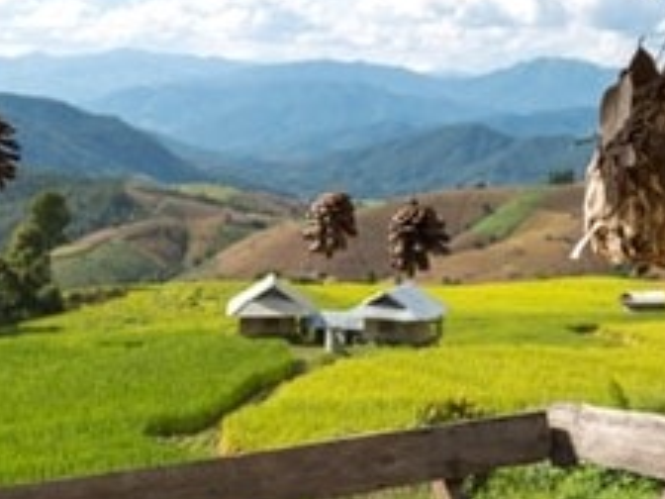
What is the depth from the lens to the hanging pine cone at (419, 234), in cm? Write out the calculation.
Edges: (416, 199), (416, 278)
Physical size across the view: about 16.2 cm
Size in the image = 278 - 199 = 79 px
Focal length: about 1260 px
Distance = focal length * physical size / size in the image = 1260 * 16.2 / 79 = 258.4 cm
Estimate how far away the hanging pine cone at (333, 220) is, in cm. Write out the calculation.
Edges: (328, 192), (328, 258)
Physical size across the view: about 13.8 cm
Size in the image = 258 - 192 = 66 px
Distance = focal length * physical size / size in the image = 1260 * 13.8 / 66 = 263.5 cm
